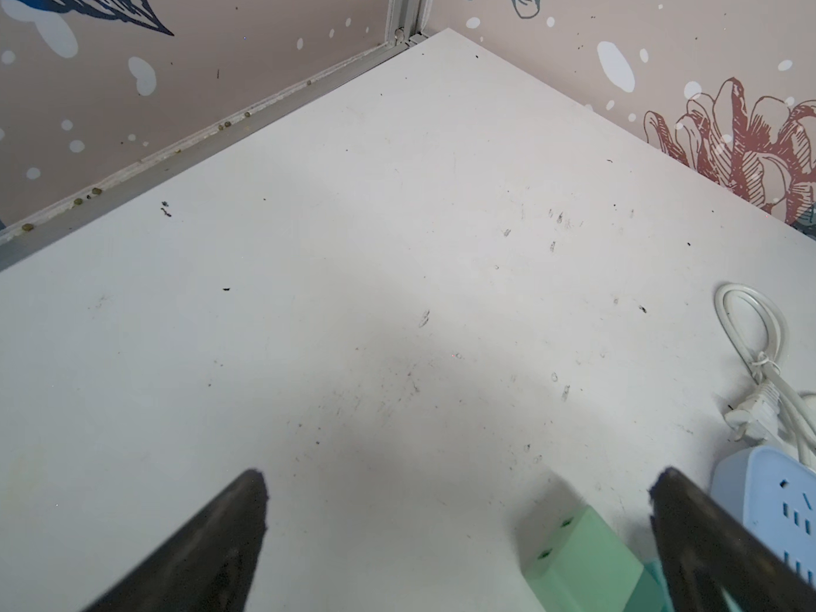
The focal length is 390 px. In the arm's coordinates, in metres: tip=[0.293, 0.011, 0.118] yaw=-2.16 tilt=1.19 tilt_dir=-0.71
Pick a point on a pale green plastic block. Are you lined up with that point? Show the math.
Pale green plastic block: at (584, 558)
Where the gripper would land, going straight down: (378, 551)
Gap right in the image ≈ 0.085 m
Gap up in the image ≈ -0.003 m
Image right, in the arm's axes = (cos(yaw), sin(yaw)) = (cos(-2.16), sin(-2.16)) = (-0.556, -0.831)
Image up, in the arm's axes = (-sin(yaw), cos(yaw)) = (0.831, -0.556)
Move = gap right · image right + gap up · image up = 0.085 · (-0.556, -0.831) + (-0.003) · (0.831, -0.556) = (-0.050, -0.069) m
Target = tip + move = (0.293, 0.011) + (-0.050, -0.069) = (0.243, -0.058) m
Length of the move = √((-0.050)² + (-0.069)²) = 0.085 m
Lined up (within 0.02 m)? 0.085 ≥ 0.02, so no
